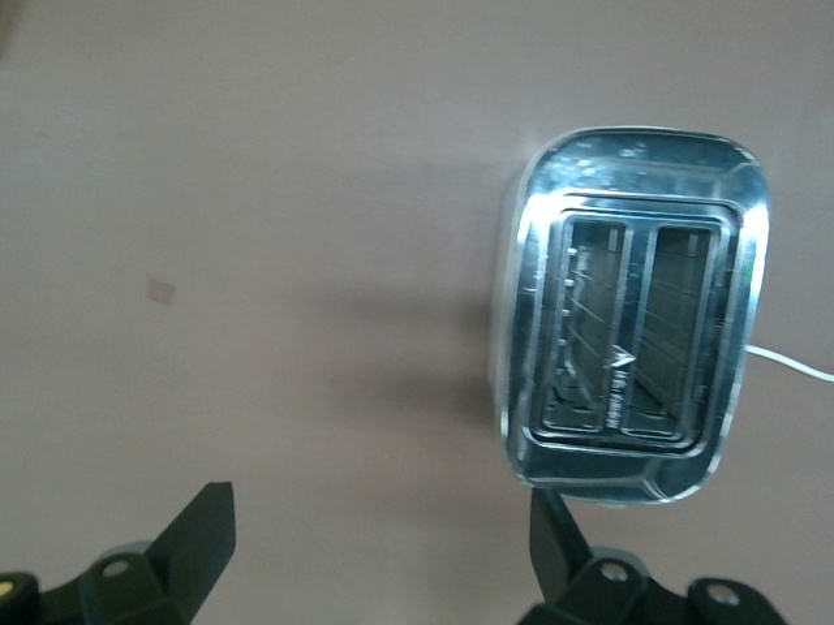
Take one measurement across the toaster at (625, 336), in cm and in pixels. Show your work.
Physical size ~ 24.7 cm
Opposite edges: (617, 501), (637, 128)
Size in pixels = sqrt((637 - 617)**2 + (501 - 128)**2) = 374 px
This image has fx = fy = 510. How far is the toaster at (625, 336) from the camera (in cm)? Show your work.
Distance = focal length * physical size / size in pixels = 510 * 24.7 / 374 = 33.7 cm
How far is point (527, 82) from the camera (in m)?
0.47
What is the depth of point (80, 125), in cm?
51.4
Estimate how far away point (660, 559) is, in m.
0.55
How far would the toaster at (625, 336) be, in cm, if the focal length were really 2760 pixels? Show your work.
Distance = focal length * physical size / size in pixels = 2760 * 24.7 / 374 = 182.3 cm
